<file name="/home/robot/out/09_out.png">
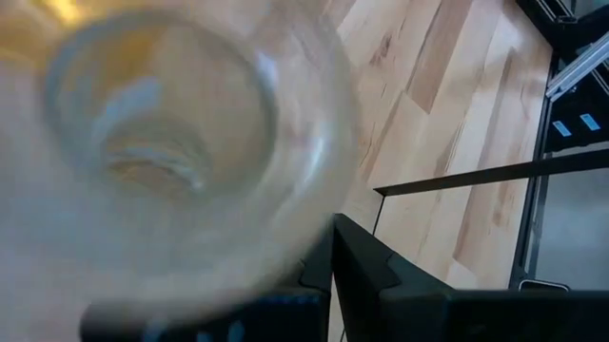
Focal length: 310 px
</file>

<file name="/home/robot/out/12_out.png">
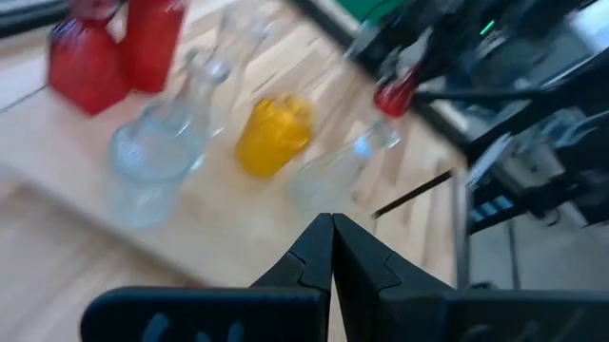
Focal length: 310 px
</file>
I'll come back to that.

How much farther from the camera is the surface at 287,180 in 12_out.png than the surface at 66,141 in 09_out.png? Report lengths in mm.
237 millimetres
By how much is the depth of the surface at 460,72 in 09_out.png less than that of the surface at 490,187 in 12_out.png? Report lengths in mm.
463 millimetres
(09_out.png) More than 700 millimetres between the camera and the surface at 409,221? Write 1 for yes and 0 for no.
0
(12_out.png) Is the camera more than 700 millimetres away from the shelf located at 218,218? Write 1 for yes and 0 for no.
0
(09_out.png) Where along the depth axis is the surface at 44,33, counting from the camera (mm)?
around 167 millimetres
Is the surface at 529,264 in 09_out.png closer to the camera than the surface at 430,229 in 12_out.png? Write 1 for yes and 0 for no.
1
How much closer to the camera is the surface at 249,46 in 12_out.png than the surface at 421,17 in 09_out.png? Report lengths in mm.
76 millimetres
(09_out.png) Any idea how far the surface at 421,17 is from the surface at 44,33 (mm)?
around 350 millimetres
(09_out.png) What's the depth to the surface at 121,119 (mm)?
around 178 millimetres
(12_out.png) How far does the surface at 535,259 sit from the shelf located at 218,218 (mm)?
around 3081 millimetres
